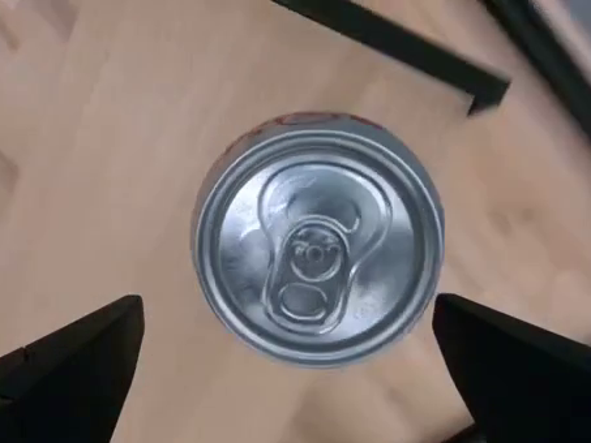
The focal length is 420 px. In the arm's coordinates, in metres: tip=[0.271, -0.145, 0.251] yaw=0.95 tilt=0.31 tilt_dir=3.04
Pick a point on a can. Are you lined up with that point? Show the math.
Can: at (321, 237)
Where the gripper would land: (296, 298)
Gap right in the picture ≈ 0.006 m
Gap up in the picture ≈ 0.017 m
Picture right, in the arm's axes = (cos(yaw), sin(yaw)) = (cos(0.95), sin(0.95)) = (0.582, 0.813)
Picture up, in the arm's axes = (-sin(yaw), cos(yaw)) = (-0.813, 0.582)
Move = gap right × picture right + gap up × picture up = 0.006 × (0.582, 0.813) + 0.017 × (-0.813, 0.582) = (-0.010, 0.015) m
New position = tip + move = (0.271, -0.145) + (-0.010, 0.015) = (0.261, -0.130) m
Length of the move = √((-0.010)² + 0.015²) = 0.018 m
Lined up (within 0.02 m)? 0.018 < 0.02, so yes
